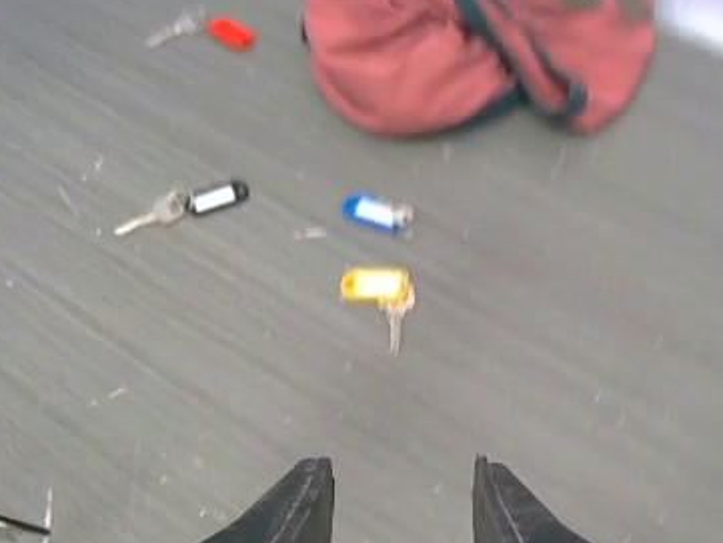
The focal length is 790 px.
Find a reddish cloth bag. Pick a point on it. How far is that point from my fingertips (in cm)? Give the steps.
Where the fingertips would meet: at (400, 476), depth: about 14.9 cm
Reddish cloth bag: at (437, 33), depth: about 57.9 cm
Ahead = object depth - fingertip depth = 57.9 - 14.9 = 43.0 cm
Right of the fingertips: about 2.1 cm
Down from the fingertips: about -27.5 cm
Distance = sqrt(ahead^2 + right^2 + down^2) = sqrt(43.0^2 + 2.1^2 + (-27.5)^2) = 51.1 cm
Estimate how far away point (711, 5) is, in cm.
62.8
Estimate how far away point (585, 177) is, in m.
0.578
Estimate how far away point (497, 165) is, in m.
0.587
